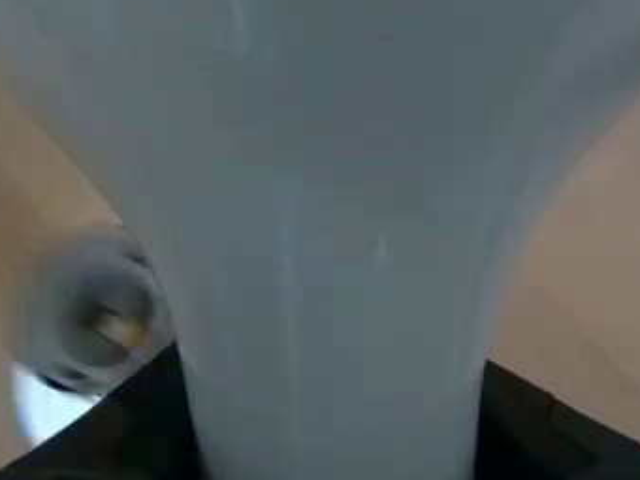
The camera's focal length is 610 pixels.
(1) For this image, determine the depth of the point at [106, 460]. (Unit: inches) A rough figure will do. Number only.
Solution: 2
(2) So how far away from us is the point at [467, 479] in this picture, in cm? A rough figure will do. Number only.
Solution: 8
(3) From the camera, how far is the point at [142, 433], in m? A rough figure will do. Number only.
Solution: 0.06
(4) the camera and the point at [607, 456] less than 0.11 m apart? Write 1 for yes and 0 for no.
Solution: 1
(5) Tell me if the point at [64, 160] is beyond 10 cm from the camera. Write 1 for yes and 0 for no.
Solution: 1
